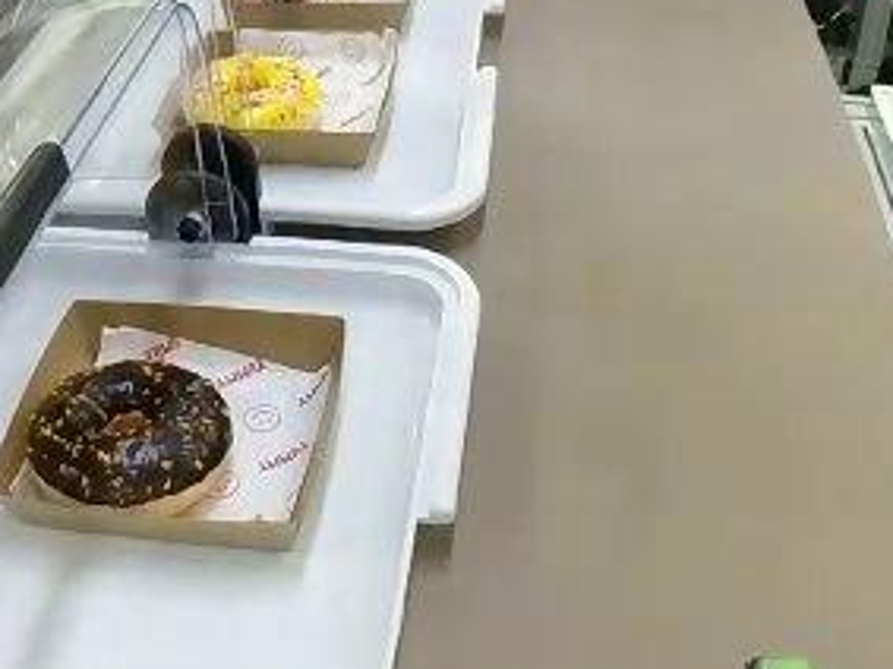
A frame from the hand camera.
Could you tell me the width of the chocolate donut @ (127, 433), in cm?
About 9.1cm
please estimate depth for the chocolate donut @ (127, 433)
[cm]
About 51.1cm
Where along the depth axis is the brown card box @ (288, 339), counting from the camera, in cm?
About 56.1cm
